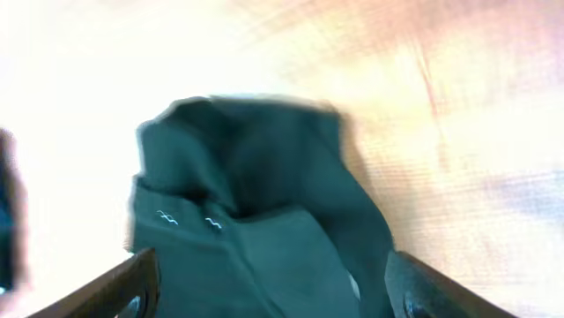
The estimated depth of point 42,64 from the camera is 39.6 centimeters.
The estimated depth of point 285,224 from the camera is 20.3 centimeters.
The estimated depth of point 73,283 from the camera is 39.4 centimeters.
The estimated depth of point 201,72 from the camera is 27.8 centimeters.
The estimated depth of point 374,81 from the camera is 21.0 centimeters.
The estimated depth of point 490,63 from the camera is 18.0 centimeters.
